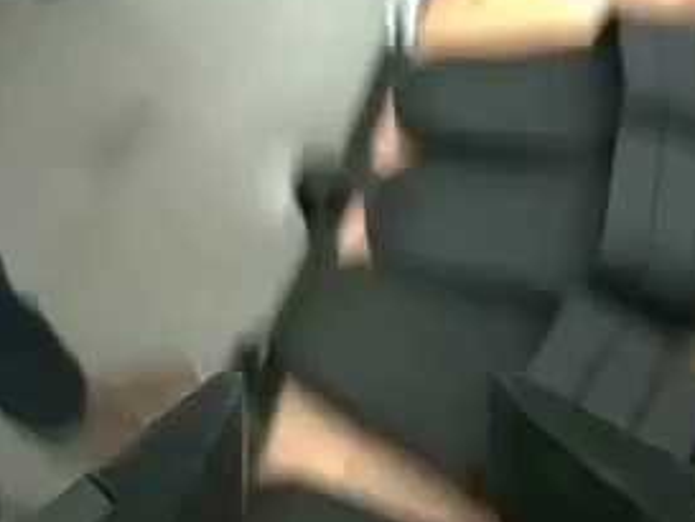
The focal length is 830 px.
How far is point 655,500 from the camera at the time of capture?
0.234 feet

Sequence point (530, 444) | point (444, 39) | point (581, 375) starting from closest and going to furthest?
1. point (530, 444)
2. point (581, 375)
3. point (444, 39)

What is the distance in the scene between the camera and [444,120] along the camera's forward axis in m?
0.473

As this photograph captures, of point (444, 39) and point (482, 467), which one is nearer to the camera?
point (482, 467)

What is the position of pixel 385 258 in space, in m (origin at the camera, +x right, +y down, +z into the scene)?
(0.019, -0.001, 0.443)

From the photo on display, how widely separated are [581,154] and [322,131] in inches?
41.59

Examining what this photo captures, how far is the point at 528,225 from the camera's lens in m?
0.432

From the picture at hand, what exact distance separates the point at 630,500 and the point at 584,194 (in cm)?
37.9

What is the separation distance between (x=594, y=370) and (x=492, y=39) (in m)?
0.256

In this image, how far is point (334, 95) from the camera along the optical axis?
1.523 metres

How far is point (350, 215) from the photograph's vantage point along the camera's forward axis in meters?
0.466

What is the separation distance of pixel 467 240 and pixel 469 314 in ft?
0.133

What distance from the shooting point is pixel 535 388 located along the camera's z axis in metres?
0.102

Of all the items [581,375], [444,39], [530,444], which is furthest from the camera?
[444,39]

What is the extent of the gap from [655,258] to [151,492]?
36.1 cm

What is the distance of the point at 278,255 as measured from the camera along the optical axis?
1.355 m

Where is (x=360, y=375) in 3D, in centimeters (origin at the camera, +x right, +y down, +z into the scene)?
(0.6, 5.7, 41.1)

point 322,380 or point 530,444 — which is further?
point 322,380

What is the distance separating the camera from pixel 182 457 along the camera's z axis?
77 mm

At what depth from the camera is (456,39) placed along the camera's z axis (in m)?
0.546

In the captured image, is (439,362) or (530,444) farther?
(439,362)

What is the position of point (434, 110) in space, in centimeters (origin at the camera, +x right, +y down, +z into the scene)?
(4.8, -8.6, 47.8)

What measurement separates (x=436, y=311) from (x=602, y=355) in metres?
0.084
